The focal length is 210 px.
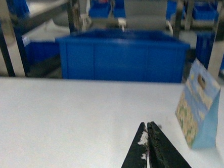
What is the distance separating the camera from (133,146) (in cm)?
8.0

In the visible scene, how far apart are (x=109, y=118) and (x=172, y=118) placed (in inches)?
6.32

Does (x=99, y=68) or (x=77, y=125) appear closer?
(x=77, y=125)

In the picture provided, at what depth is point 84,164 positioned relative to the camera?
40.1 centimetres

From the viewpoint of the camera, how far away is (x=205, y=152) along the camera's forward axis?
0.407 m

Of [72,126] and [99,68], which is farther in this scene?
[99,68]

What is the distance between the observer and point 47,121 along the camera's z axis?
52.2 centimetres

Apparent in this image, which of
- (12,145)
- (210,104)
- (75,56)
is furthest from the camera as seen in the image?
(75,56)

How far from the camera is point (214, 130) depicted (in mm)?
395

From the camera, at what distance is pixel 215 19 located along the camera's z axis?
573mm

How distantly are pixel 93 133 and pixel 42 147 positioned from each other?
0.367ft

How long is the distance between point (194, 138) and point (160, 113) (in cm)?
13.5

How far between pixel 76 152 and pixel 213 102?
288mm

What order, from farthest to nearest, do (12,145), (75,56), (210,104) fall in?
(75,56) → (12,145) → (210,104)

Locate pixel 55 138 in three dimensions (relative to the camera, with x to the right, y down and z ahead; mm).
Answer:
(-124, 123, 465)

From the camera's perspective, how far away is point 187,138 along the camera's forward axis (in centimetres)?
43.3

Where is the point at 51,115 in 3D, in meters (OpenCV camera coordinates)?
(-0.155, 0.081, 0.543)

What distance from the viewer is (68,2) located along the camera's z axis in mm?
1197

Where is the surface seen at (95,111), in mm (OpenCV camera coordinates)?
(-42, 73, 552)

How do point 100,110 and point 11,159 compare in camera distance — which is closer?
point 11,159

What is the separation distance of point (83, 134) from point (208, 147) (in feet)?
0.915

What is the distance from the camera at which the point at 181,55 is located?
69.3 cm

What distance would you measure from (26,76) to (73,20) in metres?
0.660
